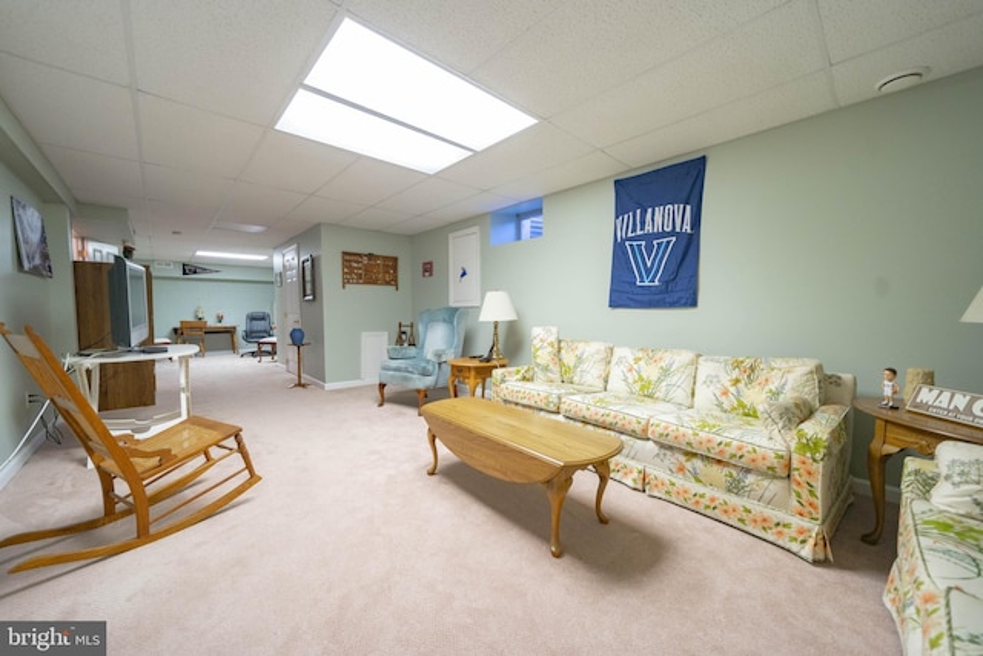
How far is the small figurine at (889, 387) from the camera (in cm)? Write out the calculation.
Edge pixels: (890, 367), (889, 408)
Actual size ~ 18.4 cm
Size in the image = sqrt((890 - 889)**2 + (408 - 367)**2) = 41 px
Focal length ~ 370 px
Distance from the camera = focal length * actual size / size in the image = 370 * 18.4 / 41 = 166.0 cm
